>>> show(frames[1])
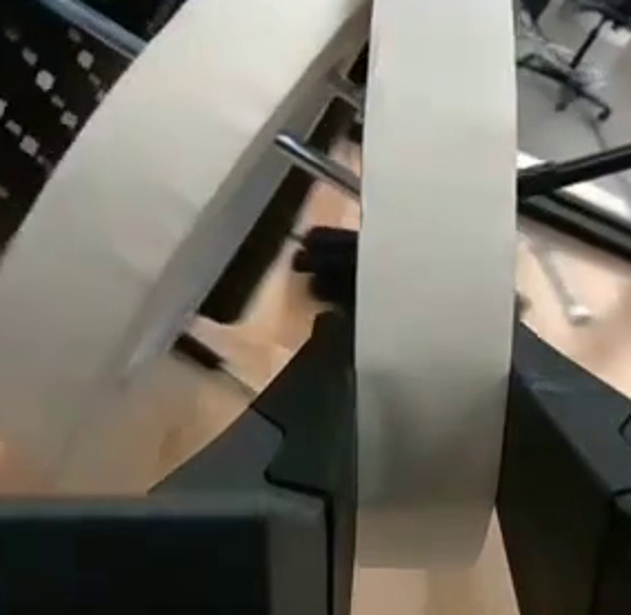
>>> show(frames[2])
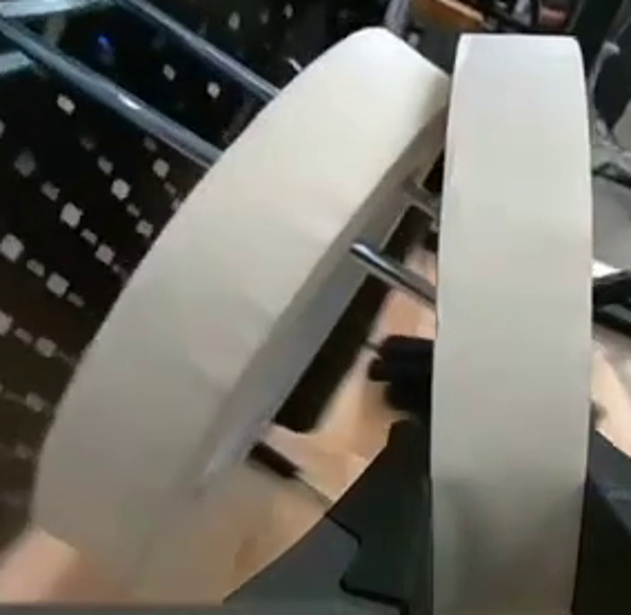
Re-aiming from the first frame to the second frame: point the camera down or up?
up
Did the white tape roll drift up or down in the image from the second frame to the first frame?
up
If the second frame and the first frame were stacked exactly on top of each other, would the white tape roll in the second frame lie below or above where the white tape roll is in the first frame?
below
